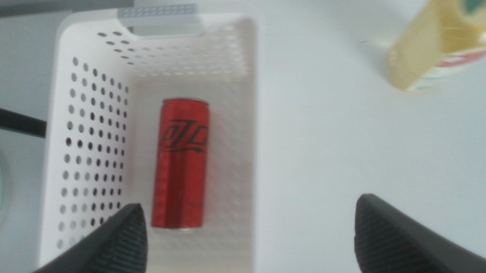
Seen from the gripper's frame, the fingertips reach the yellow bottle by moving 16.3 centimeters right, 4.0 centimeters up and 19.8 centimeters forward.
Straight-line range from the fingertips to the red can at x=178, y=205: 23.5 centimeters.
